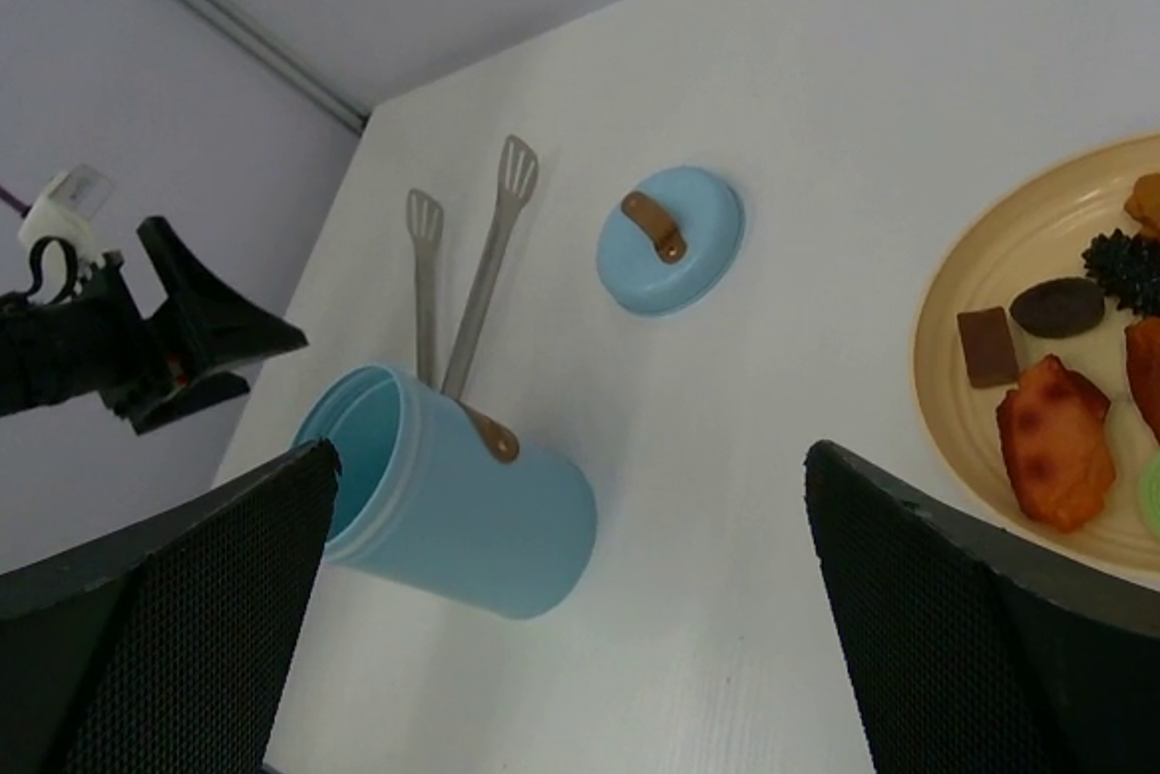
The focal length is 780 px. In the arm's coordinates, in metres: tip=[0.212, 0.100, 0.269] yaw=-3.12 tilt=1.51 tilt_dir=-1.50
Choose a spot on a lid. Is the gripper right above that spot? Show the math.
Lid: pixel (671, 237)
Spot straight below the gripper: (958, 682)
Offset right in the picture ≈ -0.096 m
Offset up in the picture ≈ 0.275 m
Picture right, in the arm's axes = (cos(yaw), sin(yaw)) = (cos(-3.12), sin(-3.12)) = (-1.000, -0.022)
Picture up, in the arm's axes = (-sin(yaw), cos(yaw)) = (0.022, -1.000)
Move = offset right * picture right + offset up * picture up = -0.096 * (-1.000, -0.022) + 0.275 * (0.022, -1.000) = (0.102, -0.273) m
Target = tip + move = (0.212, 0.100) + (0.102, -0.273) = (0.314, -0.173) m
Distance to move = sqrt(0.102^2 + (-0.273)^2) = 0.291 m
Lined up (within 0.02 m)? 0.291 >= 0.02, so no
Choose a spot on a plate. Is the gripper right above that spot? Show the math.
Plate: pixel (1033, 237)
Spot straight below the gripper: (958, 682)
Offset right in the picture ≈ 0.090 m
Offset up in the picture ≈ 0.188 m
Picture right, in the arm's axes = (cos(yaw), sin(yaw)) = (cos(-3.12), sin(-3.12)) = (-1.000, -0.022)
Picture up, in the arm's axes = (-sin(yaw), cos(yaw)) = (0.022, -1.000)
Move = offset right * picture right + offset up * picture up = 0.090 * (-1.000, -0.022) + 0.188 * (0.022, -1.000) = (-0.086, -0.190) m
Target = tip + move = (0.212, 0.100) + (-0.086, -0.190) = (0.126, -0.090) m
Distance to move = sqrt((-0.086)^2 + (-0.190)^2) = 0.209 m
Lined up (within 0.02 m)? 0.209 >= 0.02, so no
